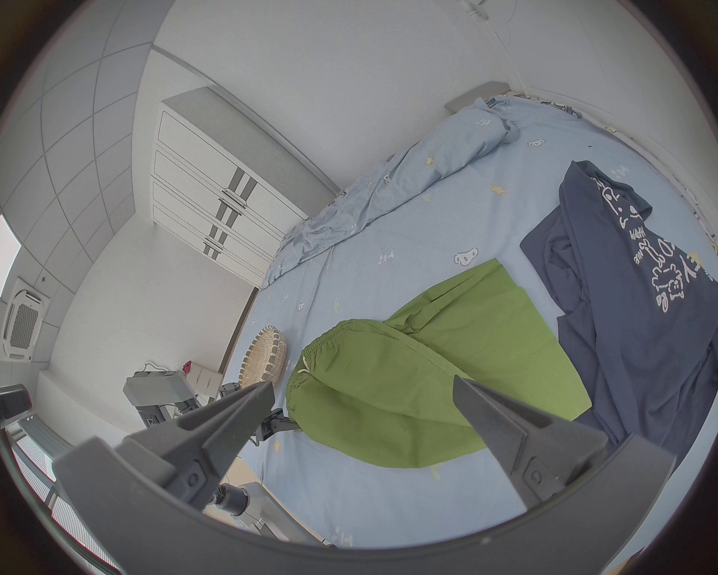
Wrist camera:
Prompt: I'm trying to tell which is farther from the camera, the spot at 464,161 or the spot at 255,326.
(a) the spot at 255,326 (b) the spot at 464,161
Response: (a)

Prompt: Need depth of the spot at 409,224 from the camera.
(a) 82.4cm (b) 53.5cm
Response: (b)

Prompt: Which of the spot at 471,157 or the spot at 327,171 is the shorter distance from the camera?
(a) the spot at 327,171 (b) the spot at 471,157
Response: (b)

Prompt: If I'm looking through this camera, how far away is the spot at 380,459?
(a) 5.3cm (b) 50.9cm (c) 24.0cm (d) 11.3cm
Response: (c)

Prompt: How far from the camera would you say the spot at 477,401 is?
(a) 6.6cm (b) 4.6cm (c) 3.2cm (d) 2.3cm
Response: (a)

